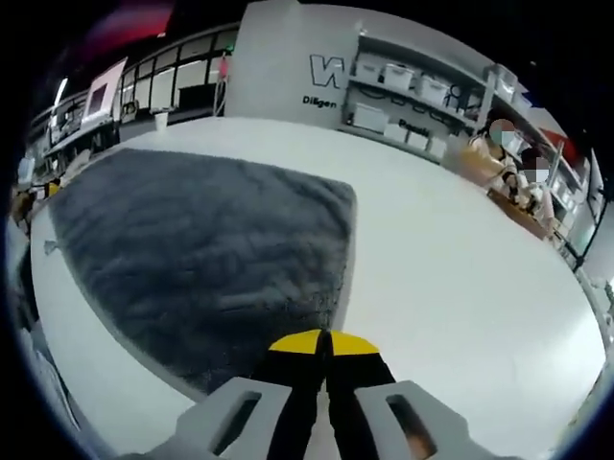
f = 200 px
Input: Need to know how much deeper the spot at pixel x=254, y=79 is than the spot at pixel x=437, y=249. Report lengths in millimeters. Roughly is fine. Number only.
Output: 1887
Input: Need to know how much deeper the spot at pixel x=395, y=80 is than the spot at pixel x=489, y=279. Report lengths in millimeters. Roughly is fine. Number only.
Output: 1226
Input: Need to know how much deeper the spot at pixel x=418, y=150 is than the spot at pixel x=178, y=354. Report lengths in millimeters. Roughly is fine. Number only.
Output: 1855
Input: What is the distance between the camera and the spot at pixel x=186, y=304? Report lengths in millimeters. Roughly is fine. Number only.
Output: 110
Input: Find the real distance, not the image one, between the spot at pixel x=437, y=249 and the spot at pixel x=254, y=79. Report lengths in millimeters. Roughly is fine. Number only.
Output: 3138
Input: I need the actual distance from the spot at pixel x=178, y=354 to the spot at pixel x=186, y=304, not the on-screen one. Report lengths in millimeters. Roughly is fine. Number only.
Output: 36
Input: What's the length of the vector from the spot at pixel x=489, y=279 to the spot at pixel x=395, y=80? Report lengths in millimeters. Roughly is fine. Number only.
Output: 2090
